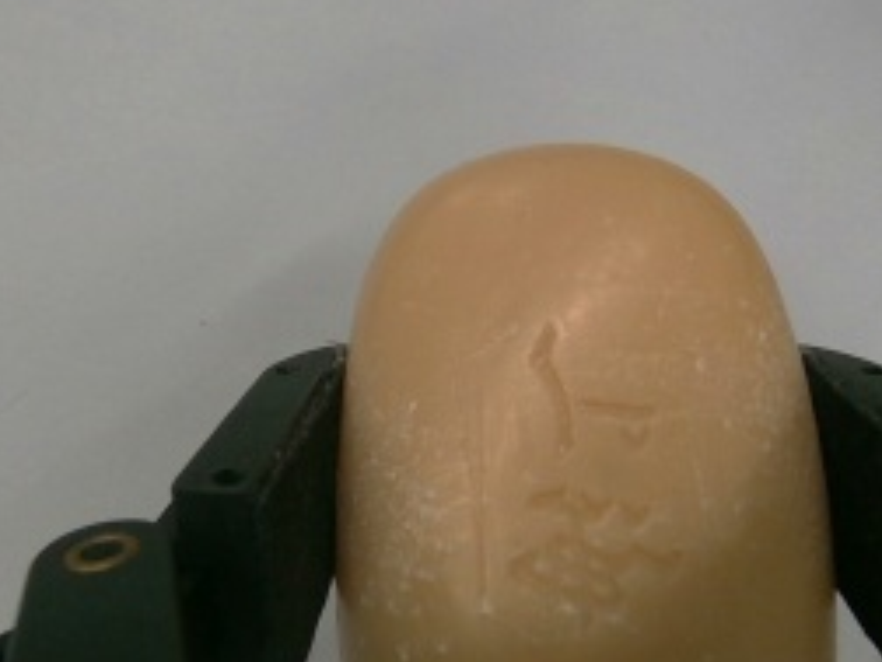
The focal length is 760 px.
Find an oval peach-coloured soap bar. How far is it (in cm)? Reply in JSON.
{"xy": [589, 600], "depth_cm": 7.1}
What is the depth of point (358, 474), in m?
0.083
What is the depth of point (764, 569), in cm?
7.6
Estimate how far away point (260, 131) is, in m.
0.177
